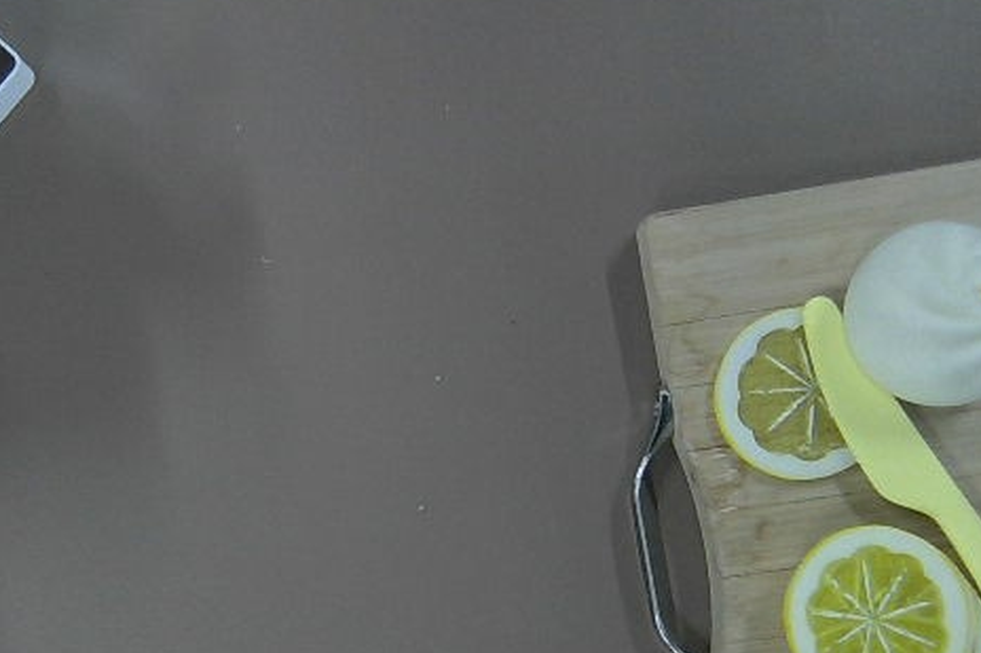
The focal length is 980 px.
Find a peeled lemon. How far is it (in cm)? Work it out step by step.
Pixel: (941, 303)
Endpoints: (942, 222), (942, 404)
Size in pixels = 404 - 222 = 182 px
Actual size: about 5.7 cm
Depth = focal length * actual size / size in pixels = 980 * 5.7 / 182 = 30.7 cm
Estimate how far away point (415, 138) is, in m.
0.37
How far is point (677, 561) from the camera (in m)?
0.35
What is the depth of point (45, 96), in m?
0.38
